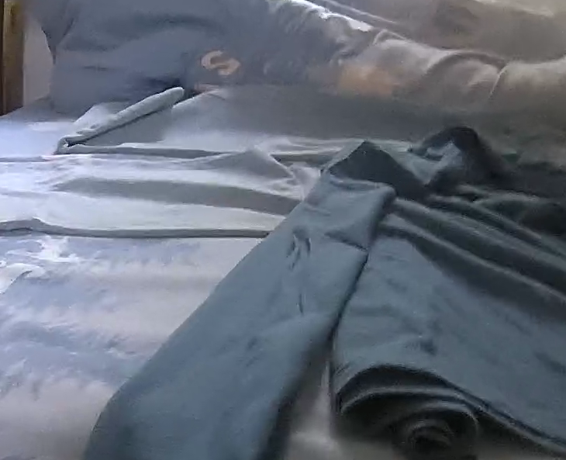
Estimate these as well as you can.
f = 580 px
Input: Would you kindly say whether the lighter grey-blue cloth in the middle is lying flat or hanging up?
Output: Lying flat, with some creases
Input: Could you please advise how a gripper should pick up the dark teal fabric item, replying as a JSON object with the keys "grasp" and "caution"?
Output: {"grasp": "Pinch a raised fold of the fabric gently and lift slowly", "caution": "Avoid catching the cloth underneath"}
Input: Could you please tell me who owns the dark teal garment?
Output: I'm afraid the photo can't show who owns it.
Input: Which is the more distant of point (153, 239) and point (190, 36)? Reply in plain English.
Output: Looking at point (153, 239) and point (190, 36), the one further back is point (190, 36).
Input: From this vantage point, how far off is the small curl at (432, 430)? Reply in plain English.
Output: The small curl at (432, 430) lies at roughly 200 mm from the camera.
